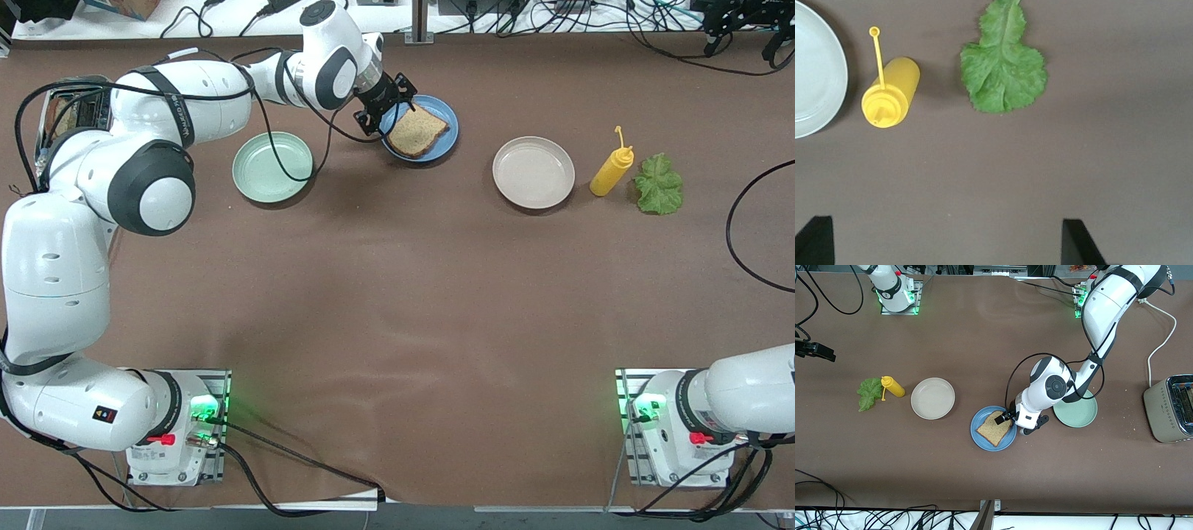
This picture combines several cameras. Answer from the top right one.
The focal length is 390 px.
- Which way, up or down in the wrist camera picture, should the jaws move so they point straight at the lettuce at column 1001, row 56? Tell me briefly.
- Up, in its own frame.
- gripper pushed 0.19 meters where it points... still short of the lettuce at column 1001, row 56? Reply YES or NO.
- YES.
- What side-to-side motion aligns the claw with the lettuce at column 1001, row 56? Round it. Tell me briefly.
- It's 0.05 meters right.
